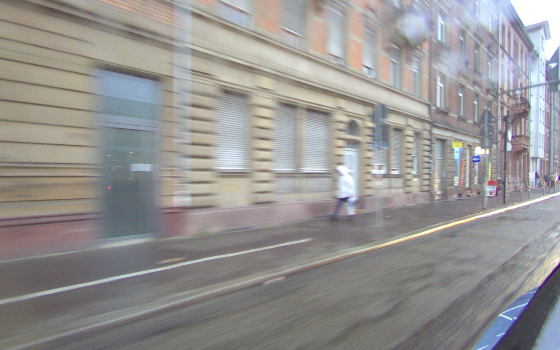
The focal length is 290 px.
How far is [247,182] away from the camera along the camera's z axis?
764cm

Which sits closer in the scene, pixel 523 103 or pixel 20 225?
pixel 20 225

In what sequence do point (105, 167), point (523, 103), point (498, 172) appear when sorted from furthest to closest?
point (523, 103) → point (498, 172) → point (105, 167)

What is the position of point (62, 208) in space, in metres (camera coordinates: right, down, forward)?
(-3.71, 0.61, 5.03)

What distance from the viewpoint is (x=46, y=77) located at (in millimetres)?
4889

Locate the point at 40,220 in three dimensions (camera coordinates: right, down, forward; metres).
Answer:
(-3.90, 0.78, 4.78)

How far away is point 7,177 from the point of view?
458 centimetres

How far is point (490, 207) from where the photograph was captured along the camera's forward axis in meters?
12.7

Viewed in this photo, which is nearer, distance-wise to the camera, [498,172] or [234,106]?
[234,106]

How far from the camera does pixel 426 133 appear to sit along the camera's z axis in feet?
47.0

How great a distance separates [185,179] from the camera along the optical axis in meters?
6.39

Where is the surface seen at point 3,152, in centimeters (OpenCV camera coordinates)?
(-430, -30, 456)

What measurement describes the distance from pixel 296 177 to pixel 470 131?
1512 centimetres

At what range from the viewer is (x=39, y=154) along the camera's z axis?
4.84 m

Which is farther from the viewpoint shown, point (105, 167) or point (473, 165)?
point (473, 165)

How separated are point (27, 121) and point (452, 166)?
1861 centimetres

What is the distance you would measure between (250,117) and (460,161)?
16343 mm

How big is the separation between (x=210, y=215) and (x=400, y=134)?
10.1 meters

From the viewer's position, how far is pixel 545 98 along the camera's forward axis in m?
33.1

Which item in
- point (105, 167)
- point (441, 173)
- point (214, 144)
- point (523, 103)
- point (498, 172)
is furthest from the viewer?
point (523, 103)

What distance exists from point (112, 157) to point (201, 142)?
182 cm

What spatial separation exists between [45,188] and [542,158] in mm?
47504

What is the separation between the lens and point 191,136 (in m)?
6.47
